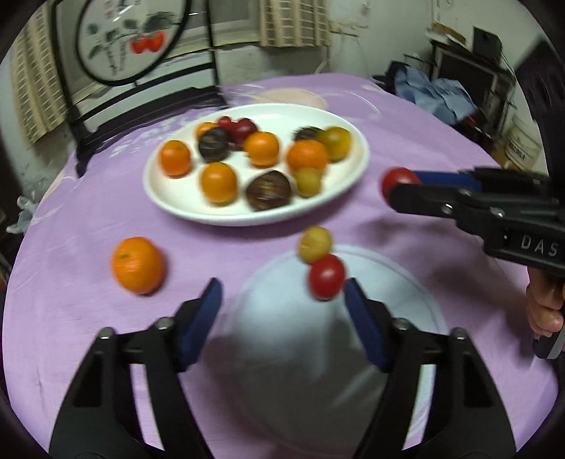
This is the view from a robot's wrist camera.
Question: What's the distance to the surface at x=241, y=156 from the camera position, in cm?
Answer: 26 centimeters or so.

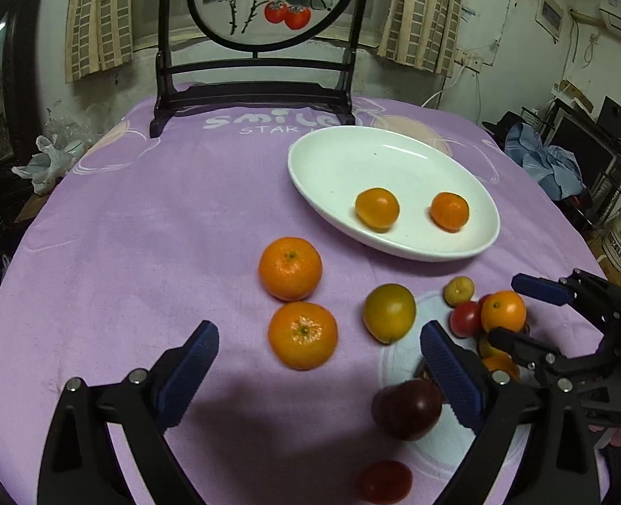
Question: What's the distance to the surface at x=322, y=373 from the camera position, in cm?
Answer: 16 centimeters or so.

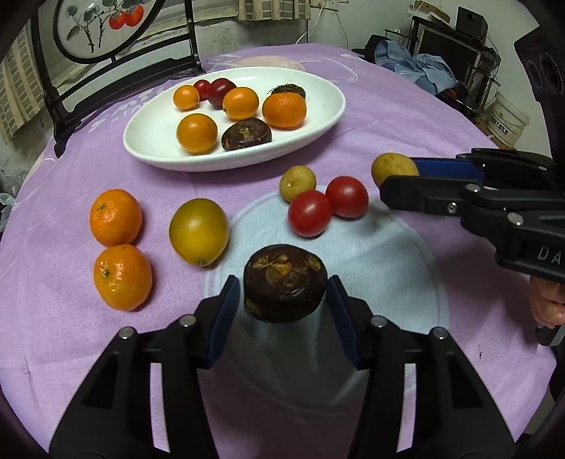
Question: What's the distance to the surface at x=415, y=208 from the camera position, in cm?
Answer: 9 centimeters or so.

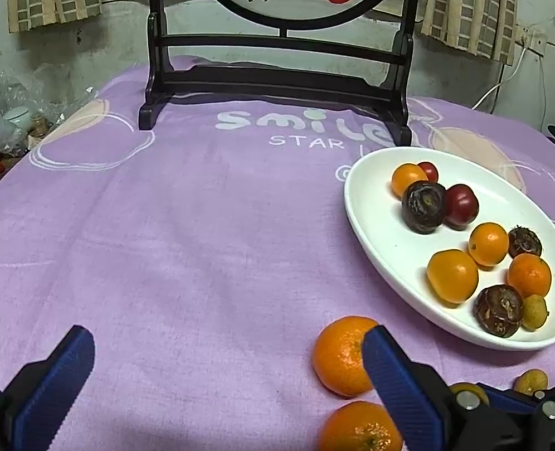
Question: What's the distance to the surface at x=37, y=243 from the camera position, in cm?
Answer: 22 centimeters or so.

